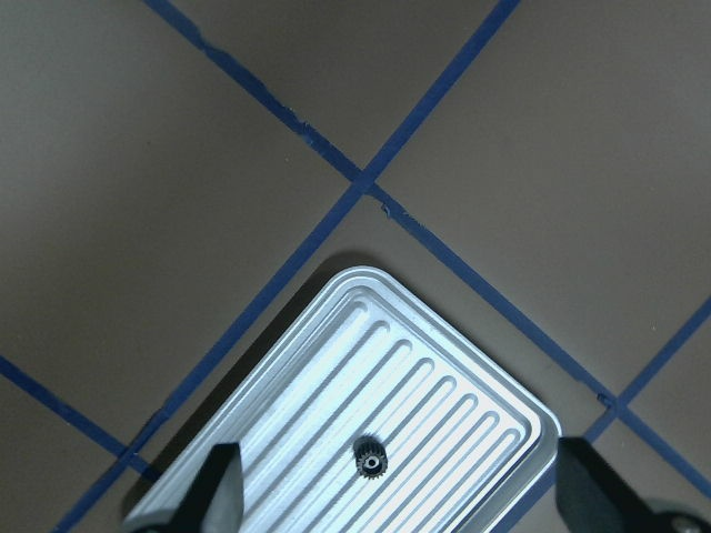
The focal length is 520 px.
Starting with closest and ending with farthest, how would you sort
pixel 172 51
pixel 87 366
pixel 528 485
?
pixel 172 51 → pixel 87 366 → pixel 528 485

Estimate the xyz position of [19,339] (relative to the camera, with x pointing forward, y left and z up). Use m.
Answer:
(0.329, 0.216, -0.047)

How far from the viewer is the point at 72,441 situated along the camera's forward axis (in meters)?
0.341

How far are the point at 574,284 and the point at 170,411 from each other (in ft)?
0.926

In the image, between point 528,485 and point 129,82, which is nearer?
point 129,82

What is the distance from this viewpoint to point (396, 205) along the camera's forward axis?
1.085 feet

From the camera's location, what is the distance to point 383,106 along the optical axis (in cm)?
32.1

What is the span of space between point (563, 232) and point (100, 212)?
0.296 meters

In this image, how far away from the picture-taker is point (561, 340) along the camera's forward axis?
352mm

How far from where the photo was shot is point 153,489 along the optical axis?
0.340 meters

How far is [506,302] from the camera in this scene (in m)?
0.345

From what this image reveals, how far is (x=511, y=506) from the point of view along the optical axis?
36.2 centimetres

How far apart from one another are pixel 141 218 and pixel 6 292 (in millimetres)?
99

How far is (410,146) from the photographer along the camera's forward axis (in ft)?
1.068

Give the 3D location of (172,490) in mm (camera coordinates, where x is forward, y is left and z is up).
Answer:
(348, 125, -151)

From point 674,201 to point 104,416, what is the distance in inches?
15.87

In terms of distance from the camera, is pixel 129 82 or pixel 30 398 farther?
pixel 30 398

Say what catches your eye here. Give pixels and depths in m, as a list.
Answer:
- ribbed silvery tray (467, 344): 0.336 m
